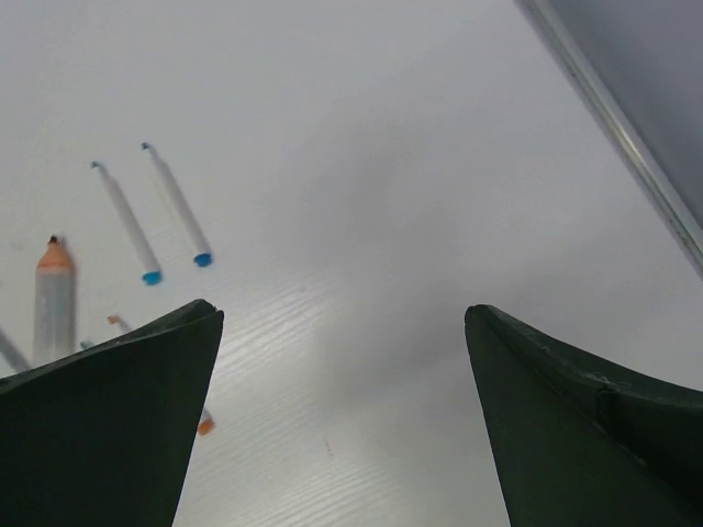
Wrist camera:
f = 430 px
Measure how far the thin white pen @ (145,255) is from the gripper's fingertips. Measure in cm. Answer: 23.4 centimetres
